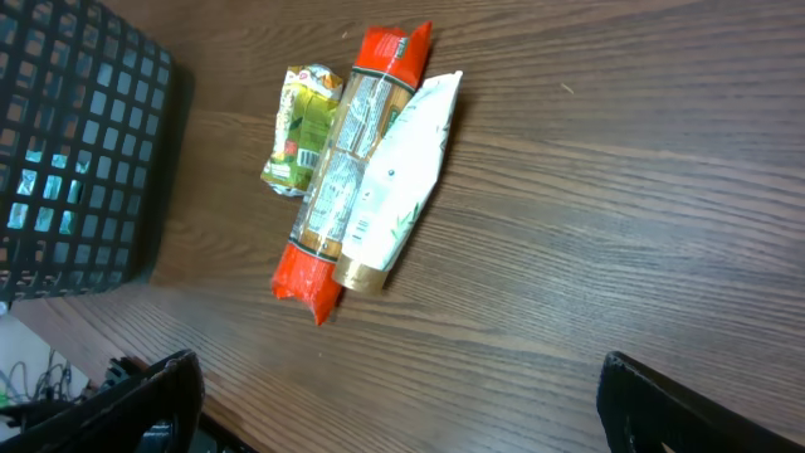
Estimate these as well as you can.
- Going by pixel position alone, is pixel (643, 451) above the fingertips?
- No.
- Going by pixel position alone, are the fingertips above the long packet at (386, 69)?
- No.
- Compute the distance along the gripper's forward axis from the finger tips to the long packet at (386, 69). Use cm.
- 34.0 centimetres forward.
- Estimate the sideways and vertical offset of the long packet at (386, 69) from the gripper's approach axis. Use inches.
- You'd move 0.5 inches left and 1.7 inches up.
